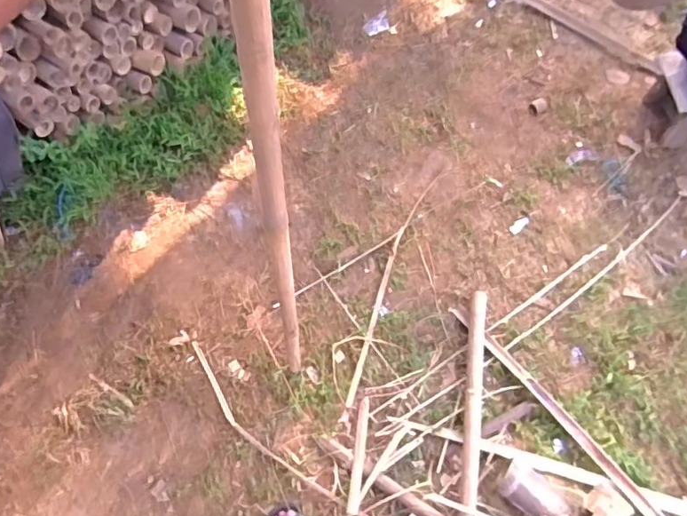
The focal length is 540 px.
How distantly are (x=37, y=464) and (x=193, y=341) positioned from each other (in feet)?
1.725

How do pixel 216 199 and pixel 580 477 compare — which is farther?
pixel 216 199

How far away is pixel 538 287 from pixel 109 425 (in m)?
1.377

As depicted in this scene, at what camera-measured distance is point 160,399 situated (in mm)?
1566

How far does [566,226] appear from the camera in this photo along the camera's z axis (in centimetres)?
194.1

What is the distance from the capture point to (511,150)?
6.853 feet

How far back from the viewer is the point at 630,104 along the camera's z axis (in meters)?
2.256

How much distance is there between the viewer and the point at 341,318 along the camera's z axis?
5.558ft

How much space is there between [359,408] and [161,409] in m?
0.578

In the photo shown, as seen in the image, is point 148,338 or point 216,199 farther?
point 216,199

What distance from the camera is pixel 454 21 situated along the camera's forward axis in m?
2.430

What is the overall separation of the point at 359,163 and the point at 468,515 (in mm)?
1192

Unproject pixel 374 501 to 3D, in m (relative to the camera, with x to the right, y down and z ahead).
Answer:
(0.083, 0.660, 1.472)

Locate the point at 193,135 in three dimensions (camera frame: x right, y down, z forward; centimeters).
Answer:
(-56.7, -46.1, 202.1)

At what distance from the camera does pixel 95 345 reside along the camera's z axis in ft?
5.361

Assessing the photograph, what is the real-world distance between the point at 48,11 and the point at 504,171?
1.594 meters

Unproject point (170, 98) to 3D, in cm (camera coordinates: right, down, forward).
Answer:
(-66.8, -61.7, 207.0)

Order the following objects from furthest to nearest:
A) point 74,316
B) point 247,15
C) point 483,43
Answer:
point 483,43 → point 74,316 → point 247,15

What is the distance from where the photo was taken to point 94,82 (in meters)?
1.841

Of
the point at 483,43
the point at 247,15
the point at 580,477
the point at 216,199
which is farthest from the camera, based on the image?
the point at 483,43

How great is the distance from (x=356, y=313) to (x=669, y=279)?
105.6 cm

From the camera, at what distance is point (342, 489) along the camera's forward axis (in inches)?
58.22
